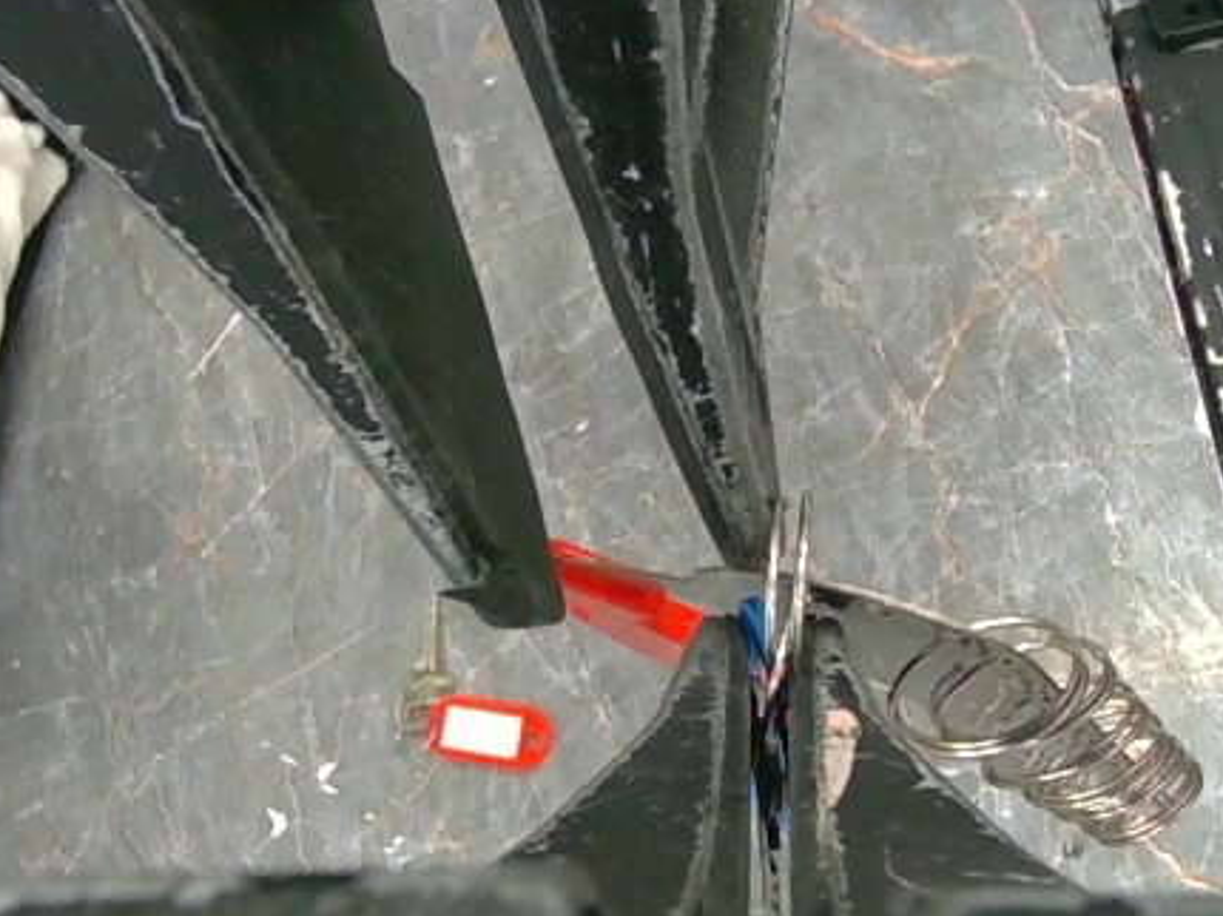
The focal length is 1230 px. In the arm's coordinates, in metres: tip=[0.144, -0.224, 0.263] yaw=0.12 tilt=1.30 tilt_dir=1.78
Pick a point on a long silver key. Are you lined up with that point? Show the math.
Long silver key: at (430, 687)
Going straight down, the gripper lands at: (1035, 868)
Error right in the image ≈ -0.213 m
Error up in the image ≈ 0.071 m
Image right, in the arm's axes = (cos(yaw), sin(yaw)) = (cos(0.12), sin(0.12)) = (0.993, 0.120)
Image up, in the arm's axes = (-sin(yaw), cos(yaw)) = (-0.120, 0.993)
Move = error right × image right + error up × image up = -0.213 × (0.993, 0.120) + 0.071 × (-0.120, 0.993) = (-0.220, 0.045) m
New position = tip + move = (0.144, -0.224) + (-0.220, 0.045) = (-0.076, -0.179) m
Length of the move = √((-0.220)² + 0.045²) = 0.225 m
Lined up (within 0.02 m)? 0.225 ≥ 0.02, so no
